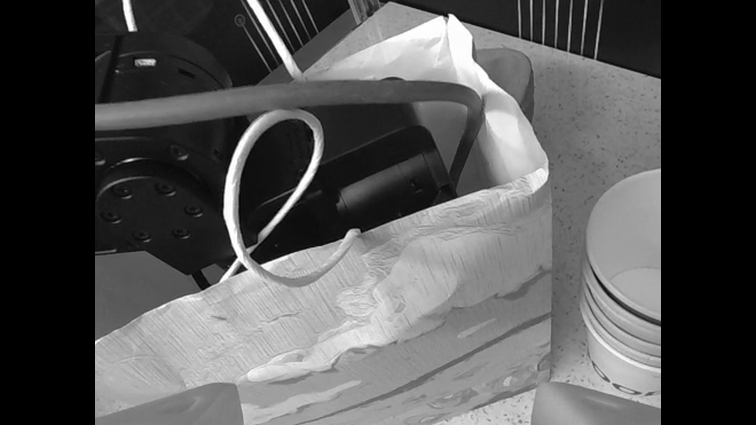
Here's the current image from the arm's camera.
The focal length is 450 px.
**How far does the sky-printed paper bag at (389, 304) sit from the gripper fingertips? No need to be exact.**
97 mm

